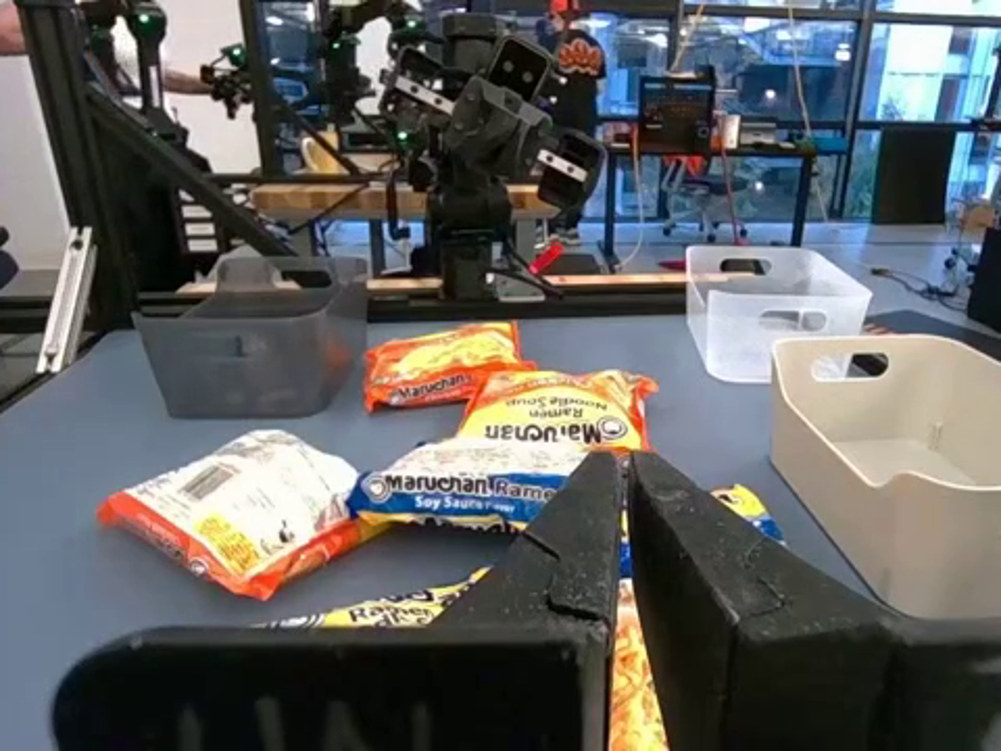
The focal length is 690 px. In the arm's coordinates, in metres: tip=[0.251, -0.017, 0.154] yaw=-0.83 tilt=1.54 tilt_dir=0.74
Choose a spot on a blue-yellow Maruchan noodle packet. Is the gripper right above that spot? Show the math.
Blue-yellow Maruchan noodle packet: at (476, 482)
Going straight down, the gripper lands: below the picture
Error right in the picture ≈ -0.056 m
Error up in the picture ≈ 0.202 m
Picture right, in the arm's axes = (cos(yaw), sin(yaw)) = (cos(-0.83), sin(-0.83)) = (0.675, -0.738)
Picture up, in the arm's axes = (-sin(yaw), cos(yaw)) = (0.738, 0.675)
Move = error right × picture right + error up × picture up = -0.056 × (0.675, -0.738) + 0.202 × (0.738, 0.675) = (0.111, 0.178) m
Target = tip + move = (0.251, -0.017) + (0.111, 0.178) = (0.362, 0.161) m
Distance to move = √(0.111² + 0.178²) = 0.210 m
Lined up (within 0.02 m)? 0.210 ≥ 0.02, so no
